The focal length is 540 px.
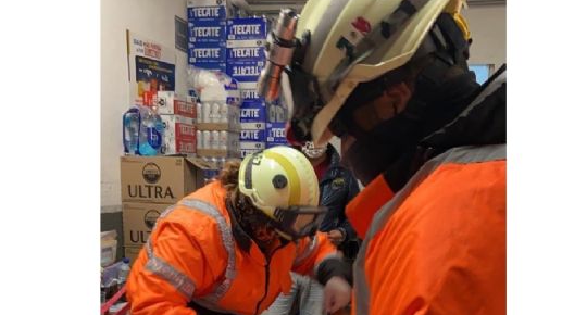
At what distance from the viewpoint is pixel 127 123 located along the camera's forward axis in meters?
3.73

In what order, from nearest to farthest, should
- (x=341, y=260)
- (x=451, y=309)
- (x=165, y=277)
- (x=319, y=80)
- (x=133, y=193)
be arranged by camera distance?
(x=451, y=309)
(x=319, y=80)
(x=165, y=277)
(x=341, y=260)
(x=133, y=193)

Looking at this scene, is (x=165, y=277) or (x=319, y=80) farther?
(x=165, y=277)

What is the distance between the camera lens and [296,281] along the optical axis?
352 centimetres

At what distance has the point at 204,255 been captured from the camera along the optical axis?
1.98 metres

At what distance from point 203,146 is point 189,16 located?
123 centimetres

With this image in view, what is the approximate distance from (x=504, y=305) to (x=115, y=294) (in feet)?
8.08

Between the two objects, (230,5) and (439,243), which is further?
(230,5)

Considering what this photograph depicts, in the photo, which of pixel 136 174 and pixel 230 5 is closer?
pixel 136 174

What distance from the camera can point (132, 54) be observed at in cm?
390

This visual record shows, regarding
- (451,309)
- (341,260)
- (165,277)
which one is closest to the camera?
(451,309)

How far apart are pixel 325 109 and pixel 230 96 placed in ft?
11.8

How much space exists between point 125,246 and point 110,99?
0.97m

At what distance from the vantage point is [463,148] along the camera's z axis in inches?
30.8

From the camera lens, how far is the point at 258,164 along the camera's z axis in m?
2.09

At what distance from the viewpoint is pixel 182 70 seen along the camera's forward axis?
15.3 ft

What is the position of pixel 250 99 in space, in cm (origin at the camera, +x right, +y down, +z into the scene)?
(-26, -49, 462)

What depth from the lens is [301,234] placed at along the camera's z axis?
2.10m

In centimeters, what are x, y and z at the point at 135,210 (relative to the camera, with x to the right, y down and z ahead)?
(-94, 34, 354)

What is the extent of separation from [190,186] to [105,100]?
0.78 metres

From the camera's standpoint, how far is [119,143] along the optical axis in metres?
3.70

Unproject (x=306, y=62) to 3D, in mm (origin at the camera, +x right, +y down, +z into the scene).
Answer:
(47, -178, 1020)

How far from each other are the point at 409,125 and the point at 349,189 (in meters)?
2.91
